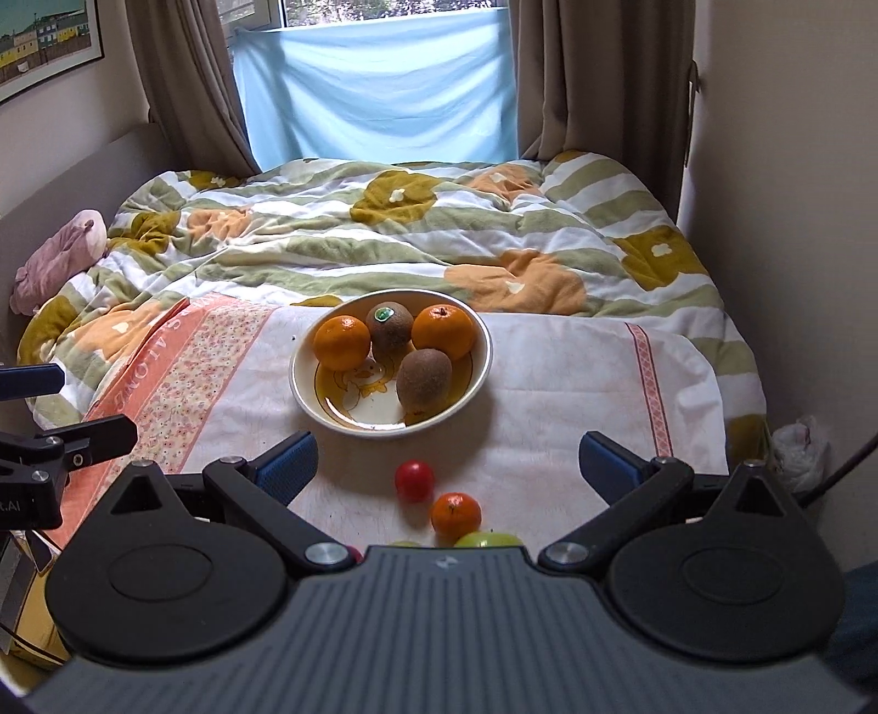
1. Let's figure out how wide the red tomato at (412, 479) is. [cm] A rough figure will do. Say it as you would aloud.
Three centimetres.
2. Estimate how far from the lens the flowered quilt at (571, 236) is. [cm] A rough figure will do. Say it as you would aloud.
Eighty-seven centimetres.
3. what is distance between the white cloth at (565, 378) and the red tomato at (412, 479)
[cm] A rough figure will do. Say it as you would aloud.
Nineteen centimetres.
